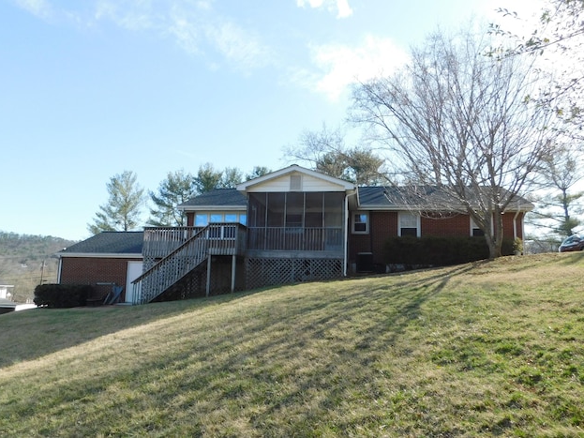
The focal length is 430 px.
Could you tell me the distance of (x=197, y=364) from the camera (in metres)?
6.78

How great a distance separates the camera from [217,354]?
7.08 m

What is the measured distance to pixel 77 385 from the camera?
663 cm

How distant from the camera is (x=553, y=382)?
474cm

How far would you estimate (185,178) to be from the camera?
40735mm

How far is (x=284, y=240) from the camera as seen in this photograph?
55.5 ft

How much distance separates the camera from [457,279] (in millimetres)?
11443

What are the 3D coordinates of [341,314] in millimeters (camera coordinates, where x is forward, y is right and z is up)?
(8586, 986, -1897)

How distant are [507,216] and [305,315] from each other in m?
13.8

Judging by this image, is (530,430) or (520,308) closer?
(530,430)

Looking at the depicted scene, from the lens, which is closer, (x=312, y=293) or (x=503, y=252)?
(x=312, y=293)

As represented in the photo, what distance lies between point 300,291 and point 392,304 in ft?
12.4

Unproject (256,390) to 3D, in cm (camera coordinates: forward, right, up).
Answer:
(559, -46, -221)

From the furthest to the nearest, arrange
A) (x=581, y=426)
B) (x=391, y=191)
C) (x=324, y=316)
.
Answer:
(x=391, y=191)
(x=324, y=316)
(x=581, y=426)

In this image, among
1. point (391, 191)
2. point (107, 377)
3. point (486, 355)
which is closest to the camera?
point (486, 355)

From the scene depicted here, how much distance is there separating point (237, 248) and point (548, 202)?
90.3 ft

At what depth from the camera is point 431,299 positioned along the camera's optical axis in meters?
9.14

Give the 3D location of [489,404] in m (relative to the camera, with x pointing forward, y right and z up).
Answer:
(4.45, 2.04, -1.91)

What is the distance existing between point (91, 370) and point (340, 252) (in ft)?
34.4

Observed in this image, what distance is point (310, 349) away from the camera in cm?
676

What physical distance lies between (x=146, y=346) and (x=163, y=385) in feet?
7.81

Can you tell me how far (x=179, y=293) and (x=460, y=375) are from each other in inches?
541

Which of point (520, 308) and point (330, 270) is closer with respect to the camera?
point (520, 308)
